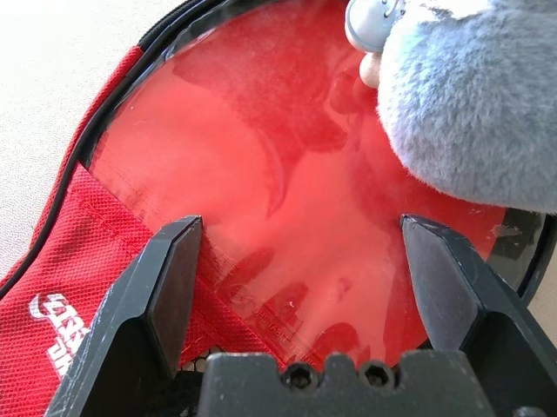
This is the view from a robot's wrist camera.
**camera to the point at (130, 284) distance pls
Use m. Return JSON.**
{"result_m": 0.082}

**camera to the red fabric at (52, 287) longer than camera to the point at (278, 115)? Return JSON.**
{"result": false}

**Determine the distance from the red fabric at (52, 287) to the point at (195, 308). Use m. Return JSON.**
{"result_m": 0.051}

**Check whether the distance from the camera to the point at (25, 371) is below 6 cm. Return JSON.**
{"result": false}

